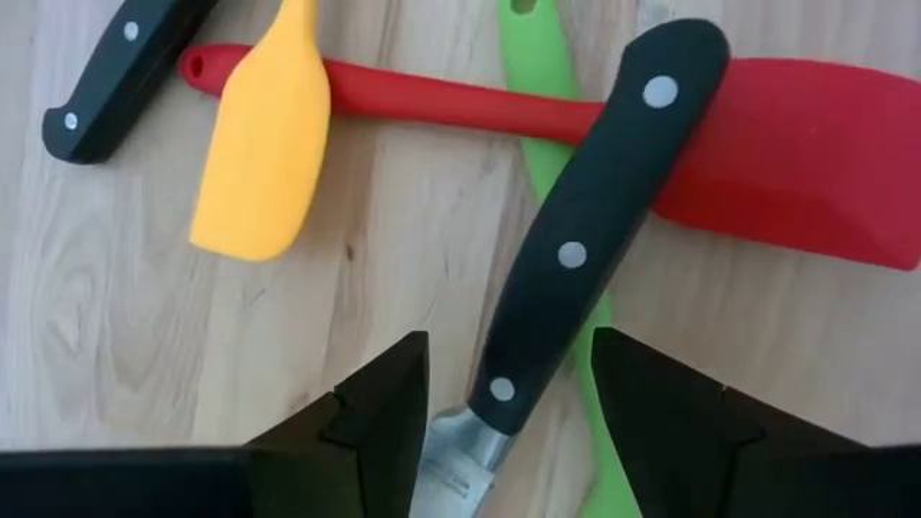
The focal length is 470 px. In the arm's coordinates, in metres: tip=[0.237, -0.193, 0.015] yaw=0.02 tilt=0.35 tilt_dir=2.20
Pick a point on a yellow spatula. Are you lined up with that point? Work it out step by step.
Yellow spatula: pixel (264, 164)
Spot straight below the gripper: (507, 345)
Offset right in the image ≈ -0.067 m
Offset up in the image ≈ 0.045 m
Image right, in the arm's axes = (cos(yaw), sin(yaw)) = (cos(0.02), sin(0.02)) = (1.000, 0.020)
Image up, in the arm's axes = (-sin(yaw), cos(yaw)) = (-0.020, 1.000)
Move = offset right × image right + offset up × image up = -0.067 × (1.000, 0.020) + 0.045 × (-0.020, 1.000) = (-0.068, 0.044) m
Goal = tip + move = (0.237, -0.193) + (-0.068, 0.044) = (0.169, -0.149) m
Length of the move = √((-0.068)² + 0.044²) = 0.081 m
Lined up (within 0.02 m)? 0.081 ≥ 0.02, so no
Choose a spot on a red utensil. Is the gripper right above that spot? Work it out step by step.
Red utensil: pixel (797, 174)
Spot straight below the gripper: (507, 345)
Offset right in the image ≈ 0.059 m
Offset up in the image ≈ 0.038 m
Image right, in the arm's axes = (cos(yaw), sin(yaw)) = (cos(0.02), sin(0.02)) = (1.000, 0.020)
Image up, in the arm's axes = (-sin(yaw), cos(yaw)) = (-0.020, 1.000)
Move = offset right × image right + offset up × image up = 0.059 × (1.000, 0.020) + 0.038 × (-0.020, 1.000) = (0.058, 0.039) m
Goal = tip + move = (0.237, -0.193) + (0.058, 0.039) = (0.295, -0.154) m
Length of the move = √(0.058² + 0.039²) = 0.070 m
Lined up (within 0.02 m)? 0.070 ≥ 0.02, so no
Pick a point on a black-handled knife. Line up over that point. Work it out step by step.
Black-handled knife: pixel (151, 29)
Spot straight below the gripper: (507, 345)
Offset right in the image ≈ -0.109 m
Offset up in the image ≈ 0.089 m
Image right, in the arm's axes = (cos(yaw), sin(yaw)) = (cos(0.02), sin(0.02)) = (1.000, 0.020)
Image up, in the arm's axes = (-sin(yaw), cos(yaw)) = (-0.020, 1.000)
Move = offset right × image right + offset up × image up = -0.109 × (1.000, 0.020) + 0.089 × (-0.020, 1.000) = (-0.111, 0.087) m
Goal = tip + move = (0.237, -0.193) + (-0.111, 0.087) = (0.126, -0.106) m
Length of the move = √((-0.111)² + 0.087²) = 0.141 m
Lined up before the move (within 0.02 m)? 0.141 ≥ 0.02, so no
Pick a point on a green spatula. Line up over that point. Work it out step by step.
Green spatula: pixel (536, 52)
Spot straight below the gripper: (507, 345)
Offset right in the image ≈ 0.005 m
Offset up in the image ≈ 0.073 m
Image right, in the arm's axes = (cos(yaw), sin(yaw)) = (cos(0.02), sin(0.02)) = (1.000, 0.020)
Image up, in the arm's axes = (-sin(yaw), cos(yaw)) = (-0.020, 1.000)
Move = offset right × image right + offset up × image up = 0.005 × (1.000, 0.020) + 0.073 × (-0.020, 1.000) = (0.004, 0.073) m
Goal = tip + move = (0.237, -0.193) + (0.004, 0.073) = (0.241, -0.120) m
Length of the move = √(0.004² + 0.073²) = 0.073 m
Lined up before the move (within 0.02 m)? 0.073 ≥ 0.02, so no
